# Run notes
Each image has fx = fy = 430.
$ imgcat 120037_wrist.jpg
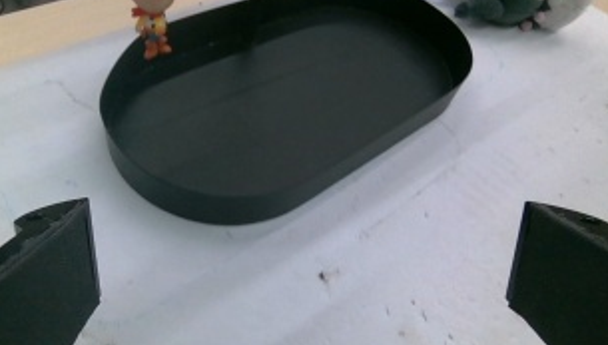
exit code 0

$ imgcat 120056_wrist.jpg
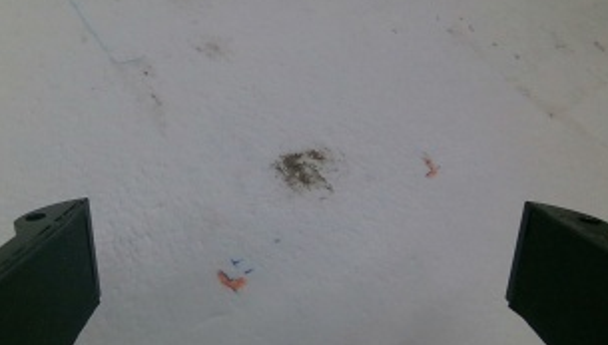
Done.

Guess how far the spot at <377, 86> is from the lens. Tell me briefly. Estimated at 21.2 centimetres.
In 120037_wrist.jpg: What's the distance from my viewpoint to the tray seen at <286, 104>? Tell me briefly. 31.6 centimetres, roughly.
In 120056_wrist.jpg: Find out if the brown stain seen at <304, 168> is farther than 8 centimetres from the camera Yes.
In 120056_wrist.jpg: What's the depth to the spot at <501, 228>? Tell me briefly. Somewhere near 17.9 centimetres.
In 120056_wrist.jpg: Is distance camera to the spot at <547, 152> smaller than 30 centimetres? Yes.
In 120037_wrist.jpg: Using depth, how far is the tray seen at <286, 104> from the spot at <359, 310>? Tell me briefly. Roughly 15.4 centimetres.
